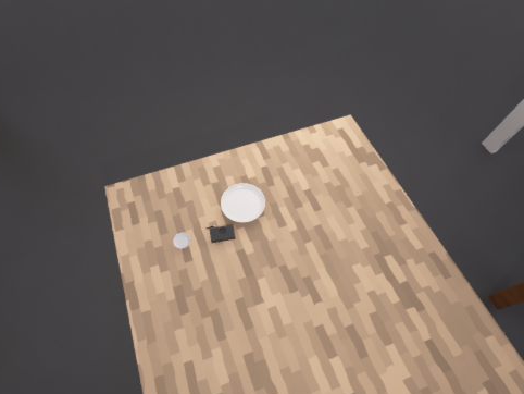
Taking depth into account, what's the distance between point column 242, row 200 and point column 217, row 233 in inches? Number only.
5
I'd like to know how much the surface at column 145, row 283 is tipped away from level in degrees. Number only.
0
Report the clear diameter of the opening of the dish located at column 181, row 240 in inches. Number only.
2
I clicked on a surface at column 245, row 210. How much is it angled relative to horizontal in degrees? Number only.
0
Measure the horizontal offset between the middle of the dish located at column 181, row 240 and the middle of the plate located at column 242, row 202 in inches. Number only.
8
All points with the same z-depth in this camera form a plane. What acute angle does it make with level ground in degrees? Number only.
31
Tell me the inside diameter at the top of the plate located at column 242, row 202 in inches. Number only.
5
